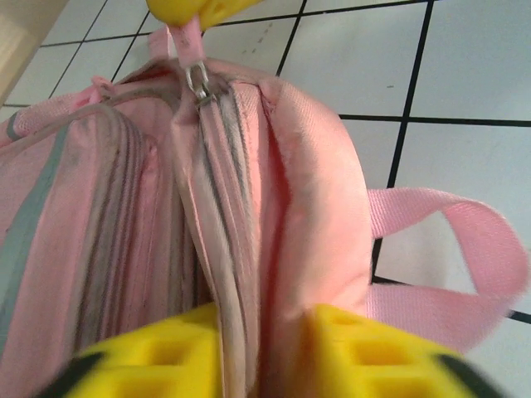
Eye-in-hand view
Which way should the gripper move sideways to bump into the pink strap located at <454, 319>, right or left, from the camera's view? Right.
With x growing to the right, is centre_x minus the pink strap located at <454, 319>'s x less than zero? Yes.
